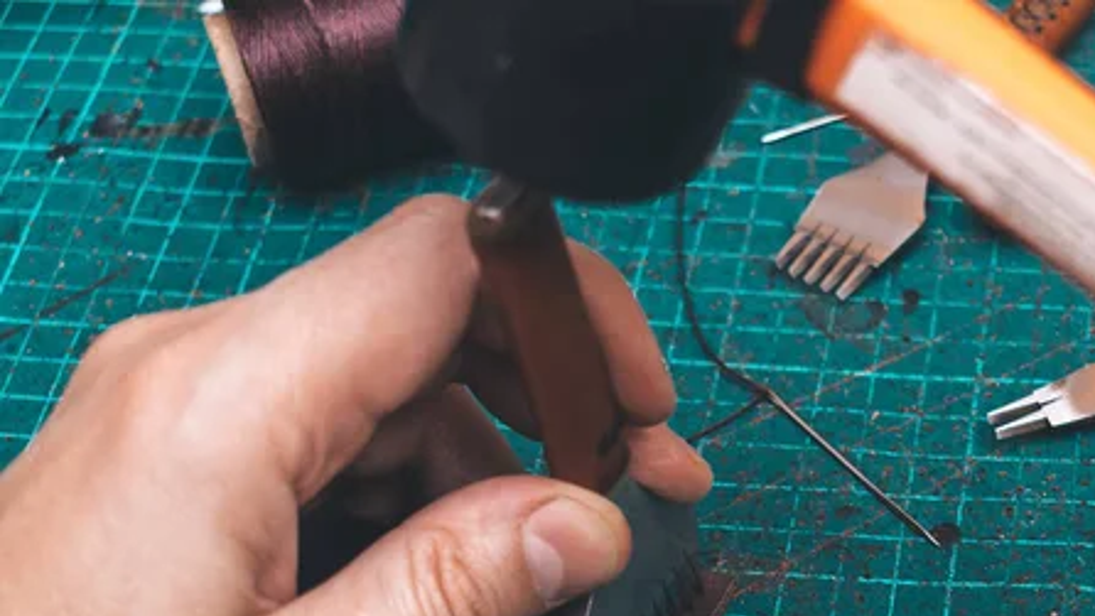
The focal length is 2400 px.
What would you say the width of the fork-shaped punch @ (855,224) is in millimeters? 19
Identify the one closer to the camera: the fork-shaped punch @ (855,224) or the pronged chisel tool @ (583,447). pronged chisel tool
